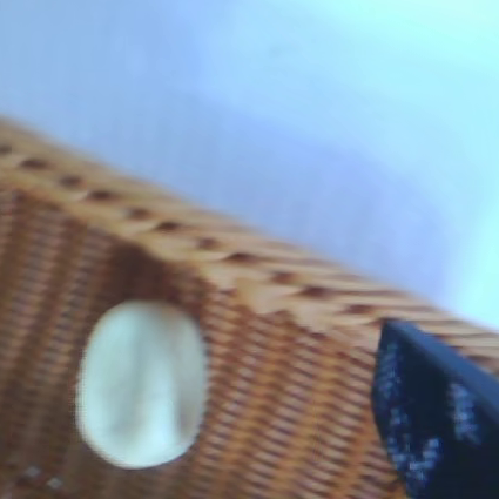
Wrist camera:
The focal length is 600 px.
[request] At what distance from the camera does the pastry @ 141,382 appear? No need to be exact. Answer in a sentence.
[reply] It's 0.25 m away.
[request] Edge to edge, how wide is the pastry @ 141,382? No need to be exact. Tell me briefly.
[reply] About 0.06 m, judging by the image.
